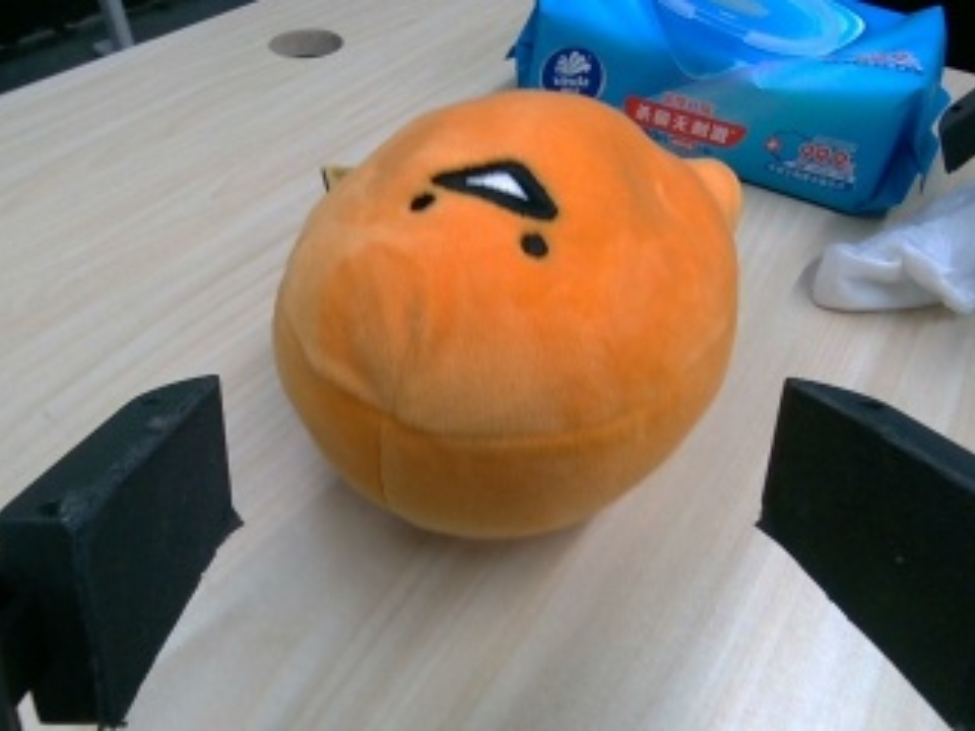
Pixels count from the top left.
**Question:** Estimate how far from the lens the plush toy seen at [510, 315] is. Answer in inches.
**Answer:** 5.0 in

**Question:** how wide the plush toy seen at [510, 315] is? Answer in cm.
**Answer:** 10.2 cm

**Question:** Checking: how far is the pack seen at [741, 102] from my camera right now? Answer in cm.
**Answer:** 30.4 cm

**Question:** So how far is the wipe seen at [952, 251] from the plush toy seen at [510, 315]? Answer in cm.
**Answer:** 23.7 cm

